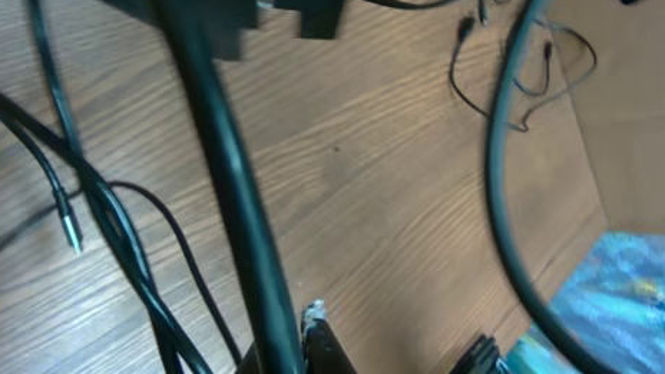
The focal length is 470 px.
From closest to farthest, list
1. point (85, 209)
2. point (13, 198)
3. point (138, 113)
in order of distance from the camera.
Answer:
point (13, 198), point (85, 209), point (138, 113)

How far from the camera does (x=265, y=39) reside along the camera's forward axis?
46.8cm

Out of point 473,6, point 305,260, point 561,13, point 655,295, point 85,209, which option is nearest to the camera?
point 85,209

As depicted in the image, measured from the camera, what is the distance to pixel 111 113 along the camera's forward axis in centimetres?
37.6

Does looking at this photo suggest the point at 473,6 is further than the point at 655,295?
No

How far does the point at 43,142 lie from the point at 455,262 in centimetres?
49.6

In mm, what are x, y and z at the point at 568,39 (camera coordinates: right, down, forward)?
(390, -245, 788)

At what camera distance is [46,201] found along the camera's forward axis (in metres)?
0.35

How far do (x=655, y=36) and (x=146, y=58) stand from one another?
71.6 centimetres

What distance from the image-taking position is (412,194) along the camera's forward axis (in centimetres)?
58.5

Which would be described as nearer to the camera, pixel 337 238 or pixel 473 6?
pixel 337 238

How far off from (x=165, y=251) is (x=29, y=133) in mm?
143

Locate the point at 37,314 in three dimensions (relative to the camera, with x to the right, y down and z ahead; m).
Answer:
(-0.224, 0.097, 0.341)

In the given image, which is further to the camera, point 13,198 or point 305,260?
point 305,260

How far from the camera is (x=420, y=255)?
1.941 feet

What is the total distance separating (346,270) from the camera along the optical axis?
20.48 inches

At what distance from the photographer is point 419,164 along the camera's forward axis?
1.955ft

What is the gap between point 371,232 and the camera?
0.54 metres

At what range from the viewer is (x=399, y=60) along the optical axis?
1.907 ft

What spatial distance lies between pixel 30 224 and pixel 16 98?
0.10 meters

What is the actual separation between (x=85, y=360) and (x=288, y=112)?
11.40 inches

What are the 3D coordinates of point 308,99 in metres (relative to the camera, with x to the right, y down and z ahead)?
(-0.026, -0.094, 0.497)

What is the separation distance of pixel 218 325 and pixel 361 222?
0.20 meters
